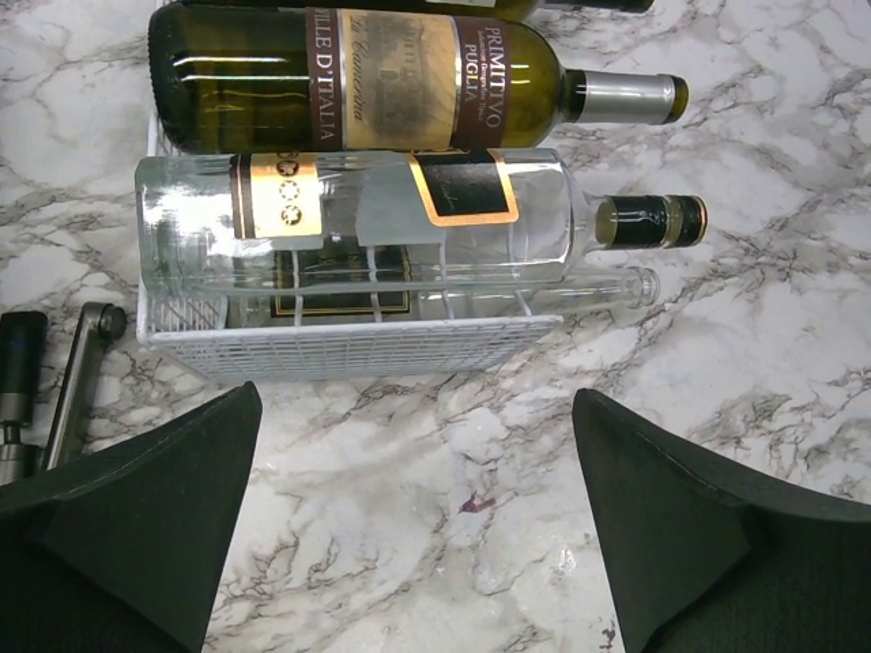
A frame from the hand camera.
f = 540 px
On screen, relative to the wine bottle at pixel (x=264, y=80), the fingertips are lower.
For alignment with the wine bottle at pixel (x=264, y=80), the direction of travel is left.
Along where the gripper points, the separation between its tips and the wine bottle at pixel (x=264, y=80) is 17.0 centimeters.
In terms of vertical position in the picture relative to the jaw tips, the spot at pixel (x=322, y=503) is further down.
